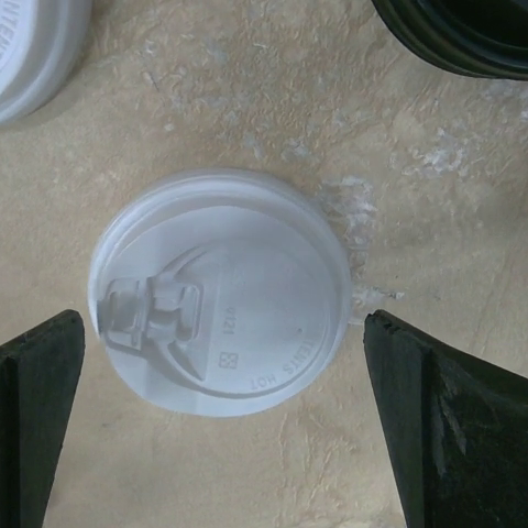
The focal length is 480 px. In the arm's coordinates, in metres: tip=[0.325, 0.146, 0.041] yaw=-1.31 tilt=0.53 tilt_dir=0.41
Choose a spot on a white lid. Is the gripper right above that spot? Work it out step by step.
White lid: pixel (221, 285)
Spot straight below the gripper: (223, 319)
Offset right in the picture ~ -0.001 m
Offset up in the picture ~ 0.012 m
Picture right, in the arm's axes = (cos(yaw), sin(yaw)) = (cos(-1.31), sin(-1.31)) = (0.258, -0.966)
Picture up, in the arm's axes = (-sin(yaw), cos(yaw)) = (0.966, 0.258)
Move = offset right * picture right + offset up * picture up = -0.001 * (0.258, -0.966) + 0.012 * (0.966, 0.258) = (0.011, 0.004) m
Target = tip + move = (0.325, 0.146) + (0.011, 0.004) = (0.336, 0.150) m
Distance to move = sqrt(0.011**2 + 0.004**2) = 0.012 m
Lined up (within 0.02 m)? 0.012 < 0.02, so yes
